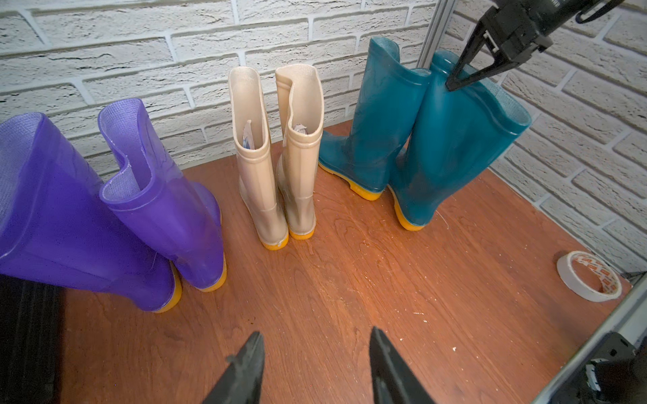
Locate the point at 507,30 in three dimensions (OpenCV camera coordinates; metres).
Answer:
(0.233, -0.207, 0.280)

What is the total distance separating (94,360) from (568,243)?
92.9 centimetres

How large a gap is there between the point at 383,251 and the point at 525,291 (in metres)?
0.28

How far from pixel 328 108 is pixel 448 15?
0.41 metres

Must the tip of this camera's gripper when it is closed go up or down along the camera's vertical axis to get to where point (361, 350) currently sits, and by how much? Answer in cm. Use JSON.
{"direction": "down", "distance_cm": 16.8}

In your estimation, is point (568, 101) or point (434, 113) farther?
point (568, 101)

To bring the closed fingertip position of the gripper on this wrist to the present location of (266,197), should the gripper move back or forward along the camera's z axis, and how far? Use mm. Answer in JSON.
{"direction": "forward", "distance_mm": 216}

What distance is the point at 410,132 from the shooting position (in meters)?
0.43

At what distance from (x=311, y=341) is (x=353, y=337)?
71 millimetres

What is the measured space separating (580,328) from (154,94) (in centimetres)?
93.1

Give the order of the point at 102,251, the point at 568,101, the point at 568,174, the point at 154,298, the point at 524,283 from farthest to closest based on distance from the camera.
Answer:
the point at 568,174 > the point at 568,101 > the point at 524,283 > the point at 154,298 > the point at 102,251

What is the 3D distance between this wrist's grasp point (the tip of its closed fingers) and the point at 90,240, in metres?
0.28

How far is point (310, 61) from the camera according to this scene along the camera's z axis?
0.59 m

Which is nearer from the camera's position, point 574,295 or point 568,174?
point 574,295

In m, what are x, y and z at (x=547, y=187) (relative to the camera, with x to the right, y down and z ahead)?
(0.591, -0.052, 0.585)

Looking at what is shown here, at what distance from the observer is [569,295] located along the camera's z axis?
0.45 metres

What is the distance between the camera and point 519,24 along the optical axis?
10.57 inches

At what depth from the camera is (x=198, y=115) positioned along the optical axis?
54.9cm

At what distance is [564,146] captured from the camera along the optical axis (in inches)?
20.88

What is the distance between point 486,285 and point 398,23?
662mm

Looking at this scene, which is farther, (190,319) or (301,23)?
(301,23)

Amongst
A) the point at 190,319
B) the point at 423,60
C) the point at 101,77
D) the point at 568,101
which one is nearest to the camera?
the point at 190,319

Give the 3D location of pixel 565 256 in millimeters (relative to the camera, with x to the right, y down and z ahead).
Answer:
(520, 93, 476)

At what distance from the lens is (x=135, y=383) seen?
333 mm

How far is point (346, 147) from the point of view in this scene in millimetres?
538

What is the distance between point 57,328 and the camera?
1.160ft

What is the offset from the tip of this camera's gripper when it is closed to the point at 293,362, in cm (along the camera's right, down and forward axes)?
(-4.0, 17.7, 26.2)
